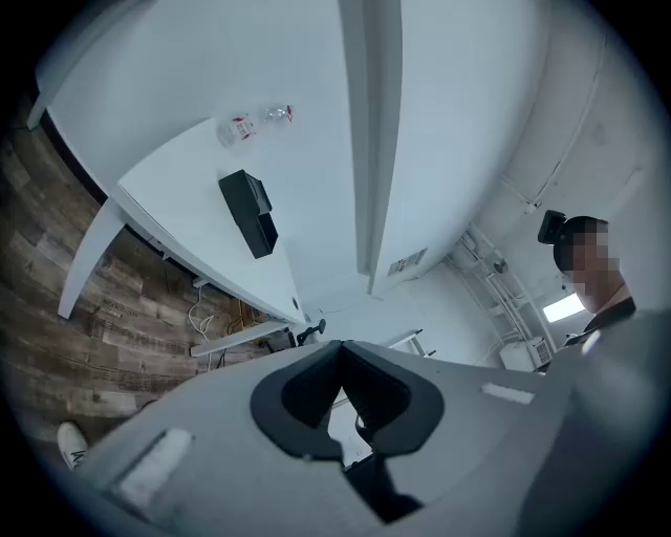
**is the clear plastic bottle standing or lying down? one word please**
lying

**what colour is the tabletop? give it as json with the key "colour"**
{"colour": "white"}

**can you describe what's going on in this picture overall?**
it's a wide fisheye view of a mostly white room, seen from a gripper with dark jaws at the bottom. there's a white table with a black object and a clear plastic bottle on it, and a wood-look floor with some cables off to the left. a person with something dark strapped to their head is at the right edge, their face pixelated.

**How much further from the camera does the point at (480, 227) appear to be than the point at pixel (249, 213), in meters? Tell me briefly.**
Something like 1.21 meters.

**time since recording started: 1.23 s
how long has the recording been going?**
1.23 seconds

